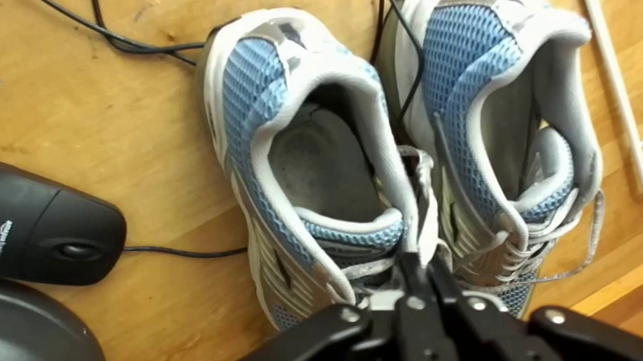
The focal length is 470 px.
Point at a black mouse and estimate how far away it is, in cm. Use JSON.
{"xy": [11, 218], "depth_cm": 24.3}
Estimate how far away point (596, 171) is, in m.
0.247
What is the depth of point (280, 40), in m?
0.193
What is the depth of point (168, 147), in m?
0.279
